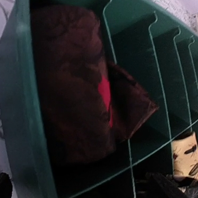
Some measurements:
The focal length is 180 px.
- How far must I translate sideways so my jaws align with the green tray at 20,127? I need it in millimeters. Tell me briefly.
- From here, 29 mm left.
- How far up or down in the gripper frame must the TCP shift to be aligned with the green tray at 20,127? I need it in millimeters. Tell me briefly.
- Approximately 37 mm up.
